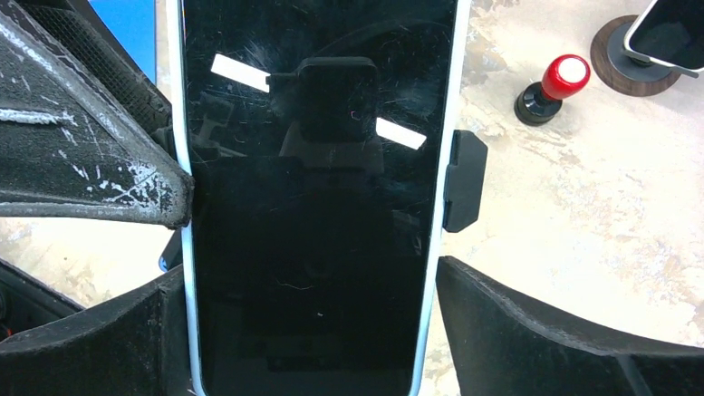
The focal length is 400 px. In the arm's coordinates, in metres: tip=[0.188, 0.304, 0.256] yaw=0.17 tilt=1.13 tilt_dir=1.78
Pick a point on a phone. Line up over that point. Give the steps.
Phone: at (315, 83)
Spot straight below the gripper: (323, 264)
Error right in the picture ≈ 0.002 m
Error up in the picture ≈ 0.038 m
Picture right, in the arm's axes = (cos(yaw), sin(yaw)) = (cos(0.17), sin(0.17)) = (0.986, 0.169)
Picture up, in the arm's axes = (-sin(yaw), cos(yaw)) = (-0.169, 0.986)
Move = error right · picture right + error up · picture up = 0.002 · (0.986, 0.169) + 0.038 · (-0.169, 0.986) = (-0.004, 0.038) m
Target = tip + move = (0.188, 0.304) + (-0.004, 0.038) = (0.184, 0.342) m
Length of the move = √((-0.004)² + 0.038²) = 0.038 m
Lined up before the move (within 0.02 m)? 0.038 ≥ 0.02, so no
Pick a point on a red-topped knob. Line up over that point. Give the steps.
Red-topped knob: at (566, 76)
Spot straight below the gripper: (323, 264)
Error right in the picture ≈ 0.199 m
Error up in the picture ≈ 0.184 m
Picture right, in the arm's axes = (cos(yaw), sin(yaw)) = (cos(0.17), sin(0.17)) = (0.986, 0.169)
Picture up, in the arm's axes = (-sin(yaw), cos(yaw)) = (-0.169, 0.986)
Move = error right · picture right + error up · picture up = 0.199 · (0.986, 0.169) + 0.184 · (-0.169, 0.986) = (0.165, 0.215) m
Target = tip + move = (0.188, 0.304) + (0.165, 0.215) = (0.353, 0.519) m
Length of the move = √(0.165² + 0.215²) = 0.271 m
Lined up before the move (within 0.02 m)? 0.271 ≥ 0.02, so no
